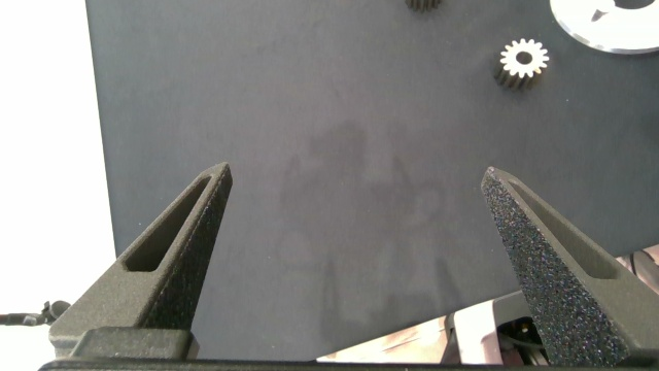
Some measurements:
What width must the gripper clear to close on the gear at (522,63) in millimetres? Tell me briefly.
About 37 mm, judging by the image.
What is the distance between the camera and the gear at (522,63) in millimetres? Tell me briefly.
The depth is 320 mm.
